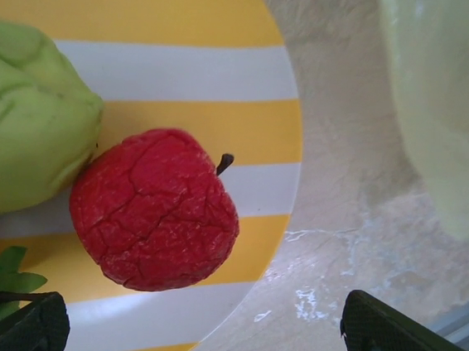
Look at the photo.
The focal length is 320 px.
- I want to know how far the red apple is from the camera. Give it in m. No need to be exact. Leave out the unit.
= 0.11
- How much jaw opening does the red apple require (m)? No need to be exact. Leave out the unit.
= 0.05
